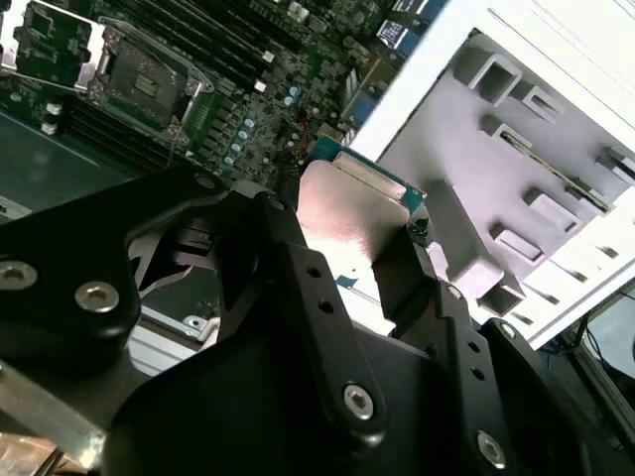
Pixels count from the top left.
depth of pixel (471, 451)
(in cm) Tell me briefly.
Measured from the camera, pixel (471, 451) is 6.3 cm away.
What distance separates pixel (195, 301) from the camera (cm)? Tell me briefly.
Looking through the camera, pixel (195, 301) is about 30.0 cm away.
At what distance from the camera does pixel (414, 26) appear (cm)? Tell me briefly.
The camera sees pixel (414, 26) at a depth of 20.8 cm.
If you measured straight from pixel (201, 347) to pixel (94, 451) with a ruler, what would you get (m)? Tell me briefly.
Taking depth into account, pixel (201, 347) and pixel (94, 451) are 0.238 m apart.
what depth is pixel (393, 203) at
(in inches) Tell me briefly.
Along the camera's viewing axis, pixel (393, 203) is 5.5 in out.
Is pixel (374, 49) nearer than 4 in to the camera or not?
No
